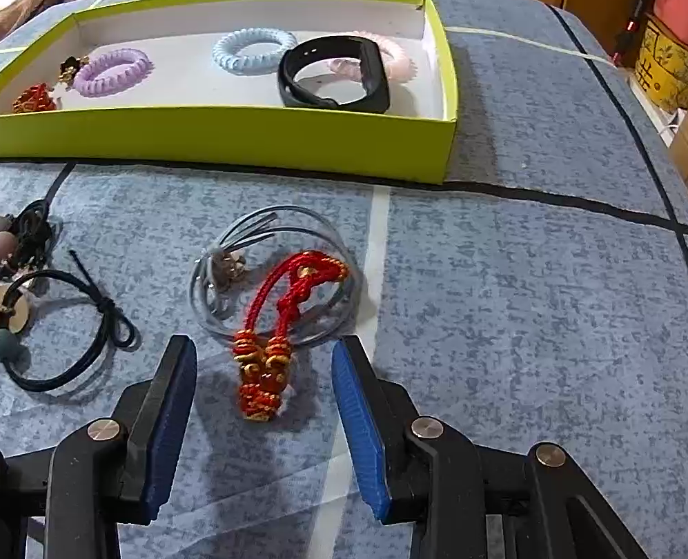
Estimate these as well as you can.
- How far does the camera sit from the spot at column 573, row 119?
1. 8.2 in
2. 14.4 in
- 1
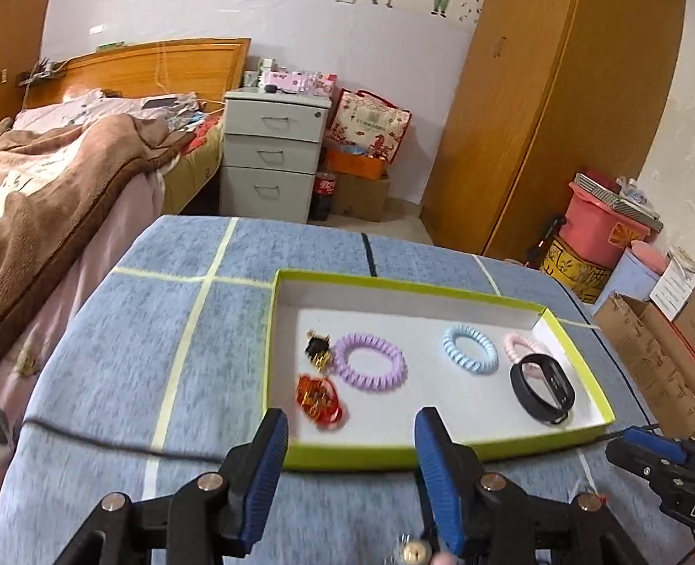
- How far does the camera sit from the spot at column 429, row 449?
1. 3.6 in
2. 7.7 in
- 1
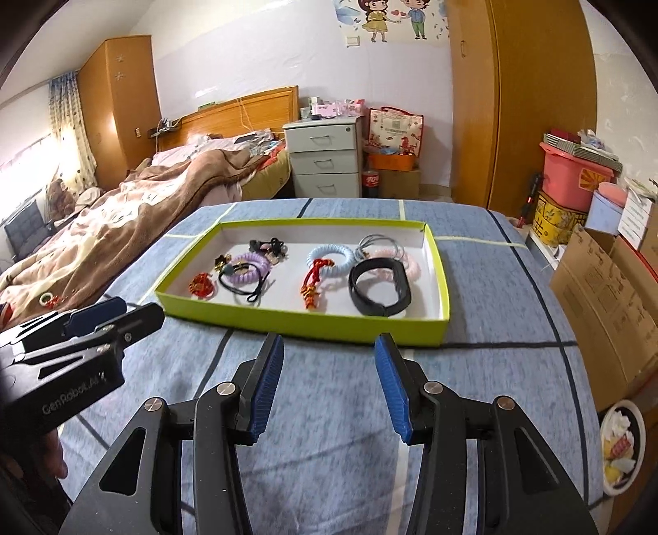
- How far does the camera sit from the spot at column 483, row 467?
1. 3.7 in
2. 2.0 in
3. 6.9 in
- 2
